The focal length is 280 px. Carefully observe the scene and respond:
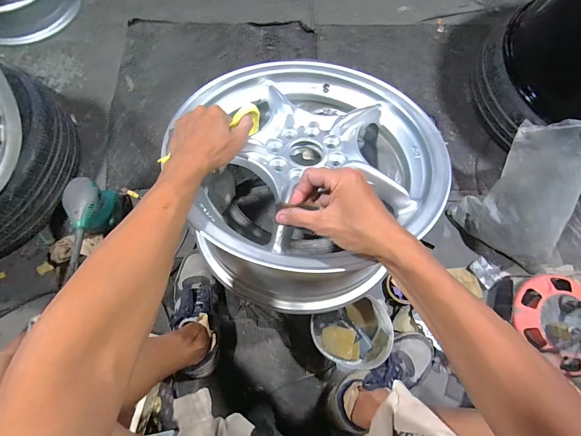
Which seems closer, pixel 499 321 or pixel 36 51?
pixel 499 321

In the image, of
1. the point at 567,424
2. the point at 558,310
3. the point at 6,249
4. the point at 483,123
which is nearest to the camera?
the point at 567,424

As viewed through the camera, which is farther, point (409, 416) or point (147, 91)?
point (147, 91)

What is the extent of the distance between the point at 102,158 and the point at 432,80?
98.0 centimetres

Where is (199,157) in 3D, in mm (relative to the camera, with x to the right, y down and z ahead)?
(-110, -73, 342)

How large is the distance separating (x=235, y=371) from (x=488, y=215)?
689mm

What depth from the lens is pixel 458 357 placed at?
0.27 meters

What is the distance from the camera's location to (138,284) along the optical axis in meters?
0.24

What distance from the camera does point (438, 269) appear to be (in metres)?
0.27

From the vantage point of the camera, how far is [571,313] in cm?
60.8

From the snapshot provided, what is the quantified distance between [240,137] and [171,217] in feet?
0.51

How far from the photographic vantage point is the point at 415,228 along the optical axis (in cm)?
36.3

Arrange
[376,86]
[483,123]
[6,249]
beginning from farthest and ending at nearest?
[483,123] > [6,249] > [376,86]

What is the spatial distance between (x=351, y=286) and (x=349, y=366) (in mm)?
234

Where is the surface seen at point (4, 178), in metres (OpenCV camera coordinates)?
(-0.574, -0.080, 0.571)

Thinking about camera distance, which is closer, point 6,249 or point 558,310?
point 558,310

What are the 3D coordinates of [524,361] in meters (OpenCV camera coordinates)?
(0.200, 0.123, 0.244)

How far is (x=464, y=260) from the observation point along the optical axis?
724 mm

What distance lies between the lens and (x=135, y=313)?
0.23 m

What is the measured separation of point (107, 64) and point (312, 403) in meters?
1.10

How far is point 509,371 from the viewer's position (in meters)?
0.24

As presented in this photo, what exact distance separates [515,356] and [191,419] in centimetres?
38.9

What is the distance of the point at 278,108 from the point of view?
47.1 cm
